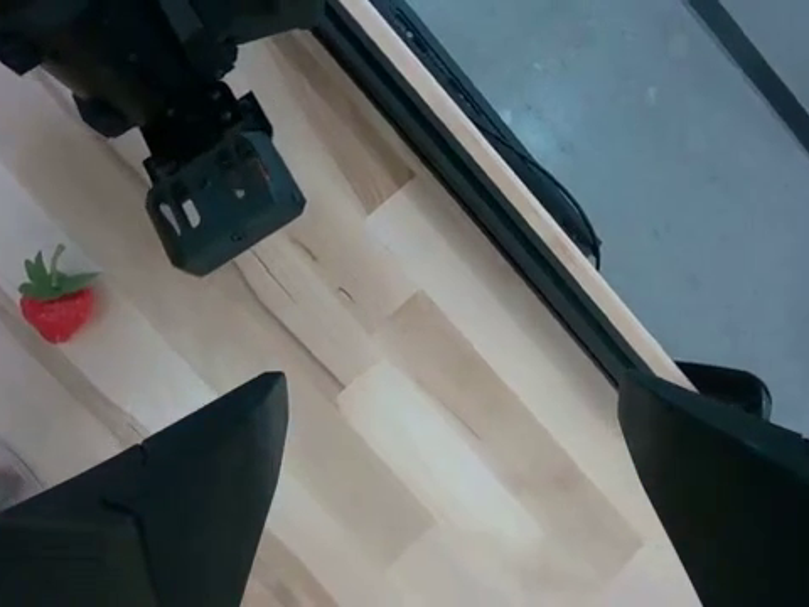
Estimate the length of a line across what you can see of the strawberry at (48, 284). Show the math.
Physical size ~ 4.1 cm
Edge pixels: (25, 261), (84, 320)
Size in the image = sqrt((84 - 25)**2 + (320 - 261)**2) = 83 px
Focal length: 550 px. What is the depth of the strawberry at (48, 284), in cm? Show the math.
Depth = focal length * physical size / size in the image = 550 * 4.1 / 83 = 27.2 cm
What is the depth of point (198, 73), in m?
0.216
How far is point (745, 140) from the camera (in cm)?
140.2
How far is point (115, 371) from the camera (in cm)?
30.6
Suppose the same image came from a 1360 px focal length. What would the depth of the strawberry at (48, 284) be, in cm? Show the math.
Depth = focal length * physical size / size in the image = 1360 * 4.1 / 83 = 67.2 cm
